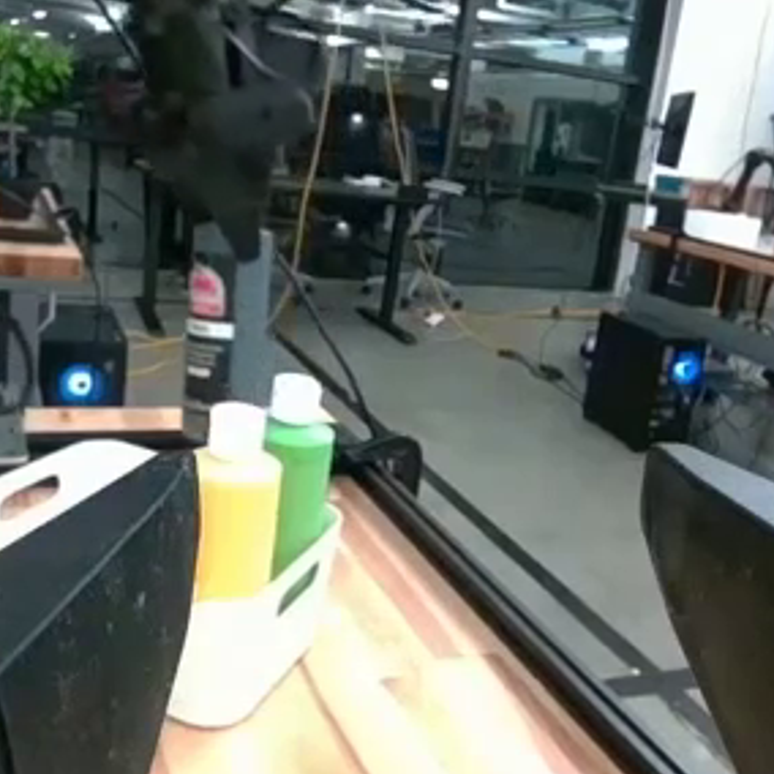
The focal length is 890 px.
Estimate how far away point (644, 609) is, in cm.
246.1
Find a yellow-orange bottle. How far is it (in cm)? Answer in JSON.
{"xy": [238, 470], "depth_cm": 43.5}
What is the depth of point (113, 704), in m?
0.078
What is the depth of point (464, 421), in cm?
386.3
